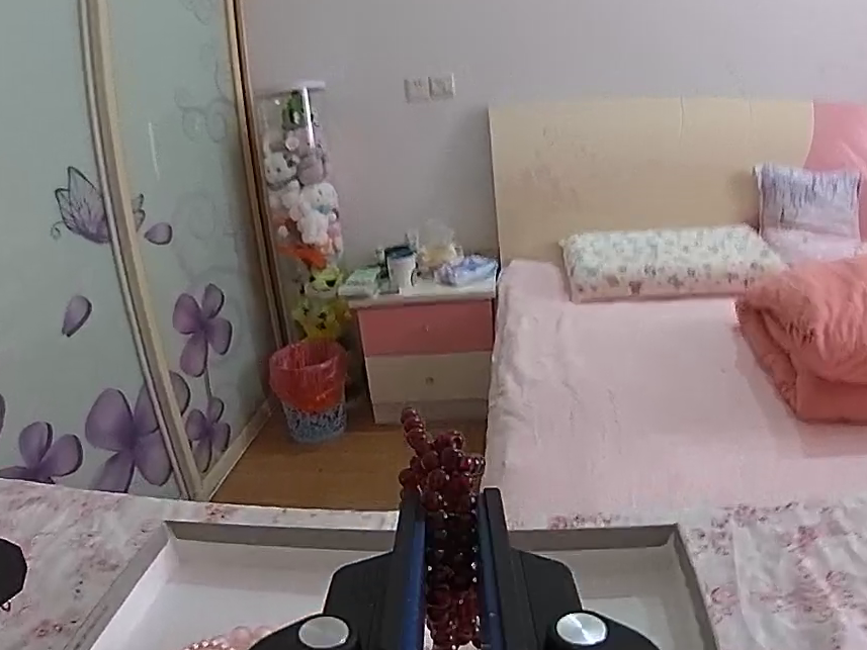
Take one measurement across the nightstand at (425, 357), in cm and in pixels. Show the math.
True span ≈ 45.8 cm
Edges: (422, 281), (428, 418)
Span in pixels = √((428 - 422)² + (418 - 281)²) = 137 px
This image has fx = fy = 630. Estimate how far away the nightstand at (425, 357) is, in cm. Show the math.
Distance from the camera = focal length · true span / span in pixels = 630 · 45.8 / 137 = 210.6 cm
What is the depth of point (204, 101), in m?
1.828
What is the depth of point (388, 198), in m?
2.208
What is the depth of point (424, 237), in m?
2.193
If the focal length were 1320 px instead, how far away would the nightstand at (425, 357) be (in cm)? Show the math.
Distance from the camera = focal length · true span / span in pixels = 1320 · 45.8 / 137 = 441.3 cm
